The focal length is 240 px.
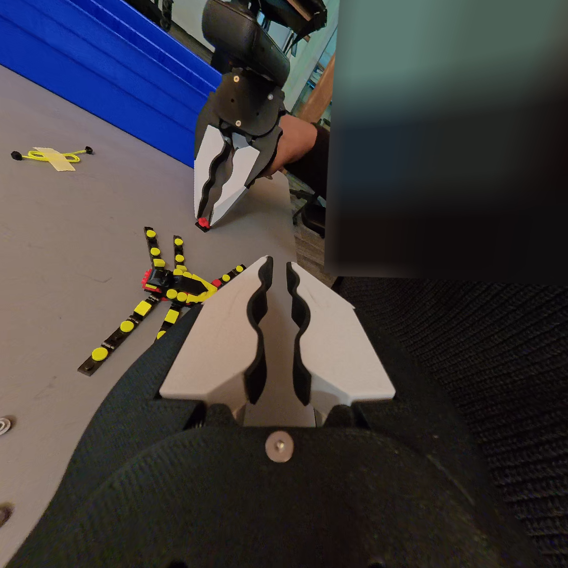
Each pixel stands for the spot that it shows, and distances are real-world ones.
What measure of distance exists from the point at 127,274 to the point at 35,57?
303 mm

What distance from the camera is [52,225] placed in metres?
0.194

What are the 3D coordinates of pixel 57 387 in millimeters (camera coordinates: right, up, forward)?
(-130, -59, 137)

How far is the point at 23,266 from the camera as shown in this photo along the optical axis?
0.165 metres

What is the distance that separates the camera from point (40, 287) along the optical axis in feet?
0.534

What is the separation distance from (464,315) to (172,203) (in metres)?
0.321

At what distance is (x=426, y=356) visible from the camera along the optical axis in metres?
0.199

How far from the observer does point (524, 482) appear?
131 millimetres

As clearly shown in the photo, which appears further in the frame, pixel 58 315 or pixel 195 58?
pixel 195 58

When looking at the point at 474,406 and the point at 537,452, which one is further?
the point at 474,406

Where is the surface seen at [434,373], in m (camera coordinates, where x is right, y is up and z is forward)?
(0.120, -0.072, 0.190)

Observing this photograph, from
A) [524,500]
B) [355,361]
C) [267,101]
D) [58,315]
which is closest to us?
[355,361]

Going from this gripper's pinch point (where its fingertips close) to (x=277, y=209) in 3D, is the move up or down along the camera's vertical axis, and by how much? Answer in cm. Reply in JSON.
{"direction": "up", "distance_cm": 13.0}

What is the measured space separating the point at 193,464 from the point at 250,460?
0.037 feet

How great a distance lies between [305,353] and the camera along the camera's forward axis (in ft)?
0.249

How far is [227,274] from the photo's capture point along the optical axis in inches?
10.13

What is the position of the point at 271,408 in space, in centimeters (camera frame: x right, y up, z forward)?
(-1.0, -10.5, 20.1)

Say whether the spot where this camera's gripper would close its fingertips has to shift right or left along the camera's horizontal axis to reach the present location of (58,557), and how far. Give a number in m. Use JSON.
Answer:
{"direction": "left", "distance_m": 0.036}

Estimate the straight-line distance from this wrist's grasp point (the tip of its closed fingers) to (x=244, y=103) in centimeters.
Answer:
20.8

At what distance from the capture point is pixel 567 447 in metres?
0.105

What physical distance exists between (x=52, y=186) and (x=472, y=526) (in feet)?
1.075

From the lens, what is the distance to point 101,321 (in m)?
0.171

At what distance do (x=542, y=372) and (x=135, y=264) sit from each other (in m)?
0.302

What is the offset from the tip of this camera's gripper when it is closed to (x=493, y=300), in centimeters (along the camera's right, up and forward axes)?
(14.0, -2.6, 0.6)

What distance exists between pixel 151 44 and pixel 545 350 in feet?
2.107

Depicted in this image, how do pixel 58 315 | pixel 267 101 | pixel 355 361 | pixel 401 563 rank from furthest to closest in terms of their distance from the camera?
pixel 267 101 → pixel 58 315 → pixel 355 361 → pixel 401 563

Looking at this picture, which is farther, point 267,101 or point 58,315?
point 267,101
